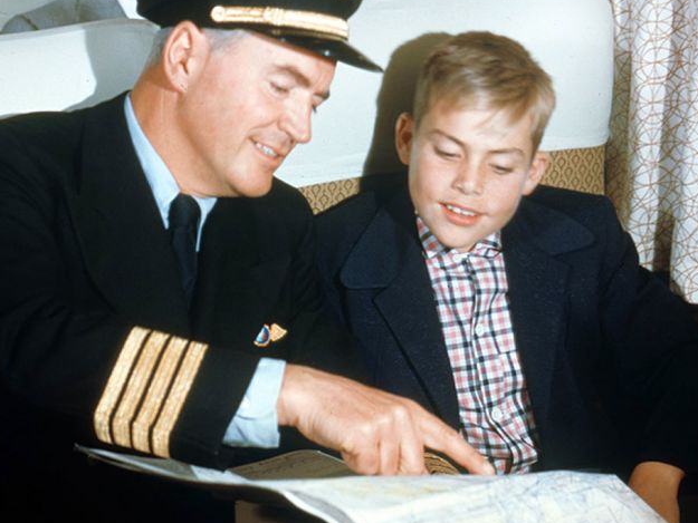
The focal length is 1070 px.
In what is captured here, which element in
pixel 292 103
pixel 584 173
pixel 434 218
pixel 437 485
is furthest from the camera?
pixel 584 173

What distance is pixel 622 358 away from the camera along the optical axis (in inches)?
48.0

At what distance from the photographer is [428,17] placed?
1.25 metres

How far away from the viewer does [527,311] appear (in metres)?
1.18

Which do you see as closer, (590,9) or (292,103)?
(292,103)

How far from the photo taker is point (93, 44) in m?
1.12

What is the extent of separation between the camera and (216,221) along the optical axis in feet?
3.35

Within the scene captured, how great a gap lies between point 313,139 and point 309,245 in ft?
0.48

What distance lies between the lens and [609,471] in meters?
1.23

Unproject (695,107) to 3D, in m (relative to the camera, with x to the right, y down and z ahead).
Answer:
(0.43, -0.19, 1.35)

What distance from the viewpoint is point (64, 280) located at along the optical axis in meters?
0.89

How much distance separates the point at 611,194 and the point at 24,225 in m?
0.89

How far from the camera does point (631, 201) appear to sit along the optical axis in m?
1.44

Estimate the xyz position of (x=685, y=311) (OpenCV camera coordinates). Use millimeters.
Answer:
(385, 58, 1231)

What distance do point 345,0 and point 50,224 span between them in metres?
0.34

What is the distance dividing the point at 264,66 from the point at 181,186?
14 cm

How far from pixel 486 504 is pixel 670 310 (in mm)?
520

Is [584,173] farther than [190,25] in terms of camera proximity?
Yes

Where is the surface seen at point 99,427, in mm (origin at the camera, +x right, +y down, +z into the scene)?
(-192, 129, 817)

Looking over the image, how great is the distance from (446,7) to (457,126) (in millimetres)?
215

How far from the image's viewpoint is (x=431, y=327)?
1.16 meters

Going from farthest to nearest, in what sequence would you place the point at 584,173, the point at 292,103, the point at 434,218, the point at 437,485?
1. the point at 584,173
2. the point at 434,218
3. the point at 292,103
4. the point at 437,485

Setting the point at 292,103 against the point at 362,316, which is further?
the point at 362,316
